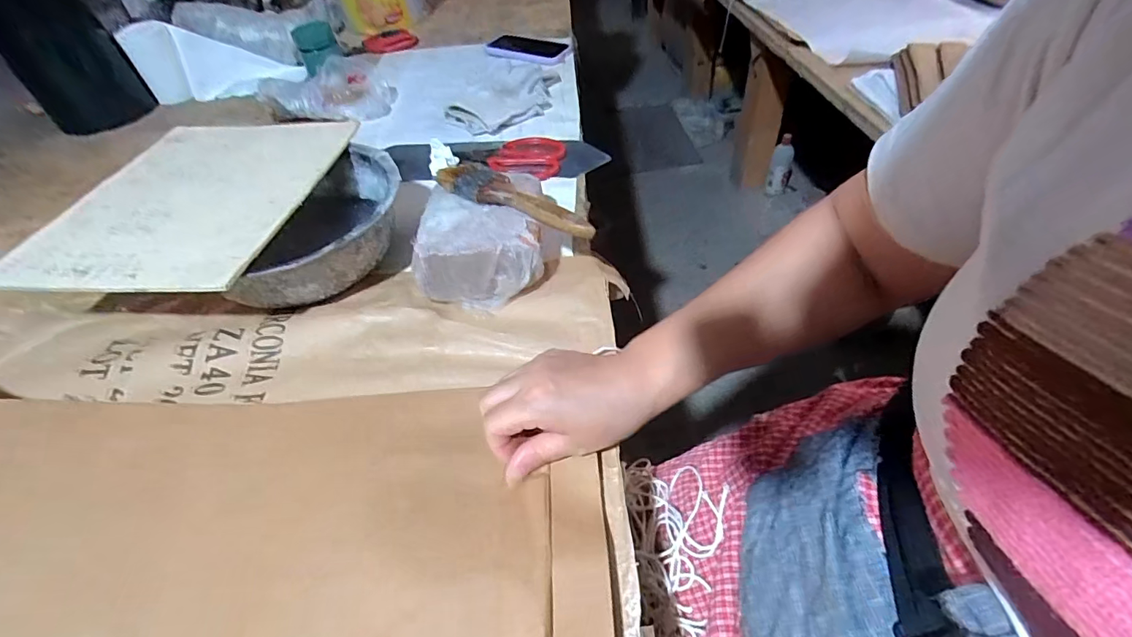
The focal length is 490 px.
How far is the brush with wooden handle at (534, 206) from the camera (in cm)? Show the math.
Endpoints: (436, 172), (595, 227)
True span ≈ 15.7 cm
Span in pixels = √((595 - 436)² + (227 - 172)²) = 168 px
Distance from the camera = focal length × true span / span in pixels = 490 × 15.7 / 168 = 45.8 cm
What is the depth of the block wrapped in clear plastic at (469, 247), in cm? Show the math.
Endpoints: (412, 253), (542, 252)
True span ≈ 12.5 cm
Span in pixels = √((542 - 412)² + (253 - 252)²) = 130 px
Distance from the camera = focal length × true span / span in pixels = 490 × 12.5 / 130 = 47.1 cm
